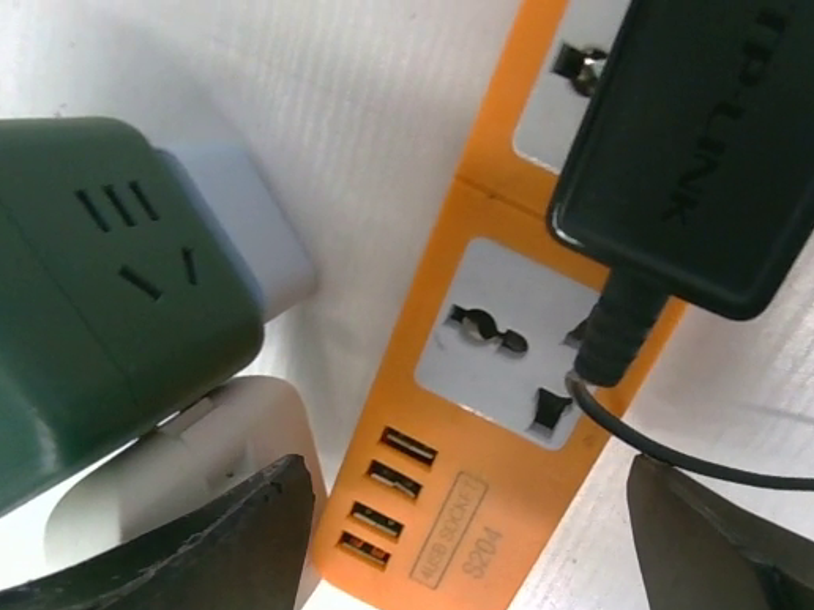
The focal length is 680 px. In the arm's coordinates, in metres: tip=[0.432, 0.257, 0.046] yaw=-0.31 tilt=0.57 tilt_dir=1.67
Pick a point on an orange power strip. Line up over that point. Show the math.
Orange power strip: pixel (474, 450)
Spot straight below the gripper: (472, 465)
Error right in the image ≈ 0.003 m
Error up in the image ≈ 0.008 m
Image right, in the arm's axes = (cos(yaw), sin(yaw)) = (cos(-0.31), sin(-0.31)) = (0.952, -0.305)
Image up, in the arm's axes = (-sin(yaw), cos(yaw)) = (0.305, 0.952)
Move = error right * image right + error up * image up = 0.003 * (0.952, -0.305) + 0.008 * (0.305, 0.952) = (0.005, 0.007) m
Goal = tip + move = (0.432, 0.257) + (0.005, 0.007) = (0.437, 0.264) m
Distance to move = sqrt(0.005^2 + 0.007^2) = 0.009 m
Lined up to begin with (within 0.02 m)? 0.009 < 0.02, so yes
